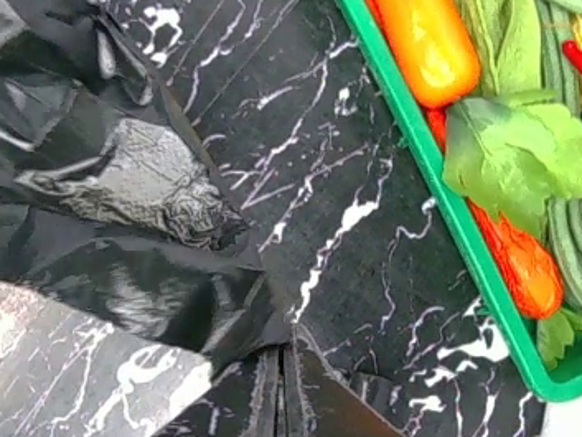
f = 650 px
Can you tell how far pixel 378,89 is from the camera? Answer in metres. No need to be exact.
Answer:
0.46 m.
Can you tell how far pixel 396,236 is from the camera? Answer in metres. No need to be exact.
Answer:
0.44 m.
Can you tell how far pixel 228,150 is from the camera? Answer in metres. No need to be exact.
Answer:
0.45 m.
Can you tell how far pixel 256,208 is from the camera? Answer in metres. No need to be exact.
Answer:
0.44 m.
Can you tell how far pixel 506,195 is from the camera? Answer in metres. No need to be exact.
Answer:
0.40 m.
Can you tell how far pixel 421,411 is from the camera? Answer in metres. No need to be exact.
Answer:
0.43 m.
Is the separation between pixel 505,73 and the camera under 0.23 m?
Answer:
Nope.
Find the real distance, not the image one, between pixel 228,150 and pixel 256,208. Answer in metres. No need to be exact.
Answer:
0.04 m.
